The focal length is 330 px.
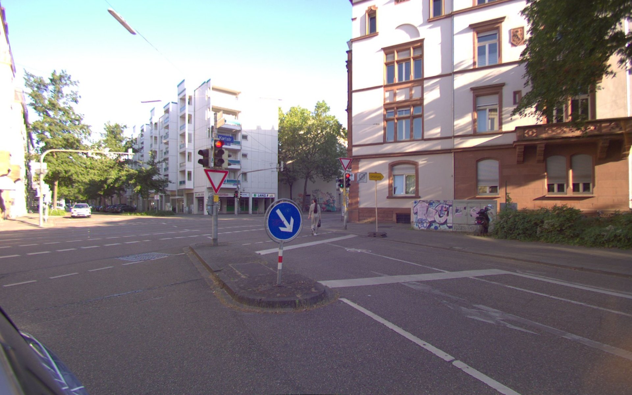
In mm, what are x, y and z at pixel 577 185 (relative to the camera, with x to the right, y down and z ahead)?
(18309, -725, 22539)

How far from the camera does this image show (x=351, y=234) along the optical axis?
16.6m

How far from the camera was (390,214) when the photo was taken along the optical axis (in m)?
23.1

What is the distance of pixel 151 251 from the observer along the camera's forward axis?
31.4 ft

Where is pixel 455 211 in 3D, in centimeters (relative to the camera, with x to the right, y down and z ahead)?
(747, 75, 1703)

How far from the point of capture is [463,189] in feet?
68.2

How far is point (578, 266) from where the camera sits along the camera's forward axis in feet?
26.5

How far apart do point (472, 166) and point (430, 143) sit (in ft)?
10.0

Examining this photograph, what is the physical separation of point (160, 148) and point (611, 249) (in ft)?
220

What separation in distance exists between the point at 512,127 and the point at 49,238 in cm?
2442

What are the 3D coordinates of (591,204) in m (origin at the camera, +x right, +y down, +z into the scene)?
(15.17, 0.43, 17.78)

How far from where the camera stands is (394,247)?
11747 millimetres

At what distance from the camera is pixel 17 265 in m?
7.42

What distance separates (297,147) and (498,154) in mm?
38971

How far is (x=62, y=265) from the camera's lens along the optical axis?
743 centimetres

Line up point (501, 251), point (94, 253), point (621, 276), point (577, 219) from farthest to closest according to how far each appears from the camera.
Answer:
point (577, 219) → point (501, 251) → point (94, 253) → point (621, 276)

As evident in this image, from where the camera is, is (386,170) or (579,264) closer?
(579,264)

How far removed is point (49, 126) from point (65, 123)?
205 centimetres

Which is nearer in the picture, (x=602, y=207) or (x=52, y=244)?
(x=52, y=244)

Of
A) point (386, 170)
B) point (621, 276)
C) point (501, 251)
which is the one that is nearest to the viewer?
point (621, 276)

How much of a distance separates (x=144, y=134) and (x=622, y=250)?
76861 millimetres

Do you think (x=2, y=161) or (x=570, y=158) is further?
(x=2, y=161)

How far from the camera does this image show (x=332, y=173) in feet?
198
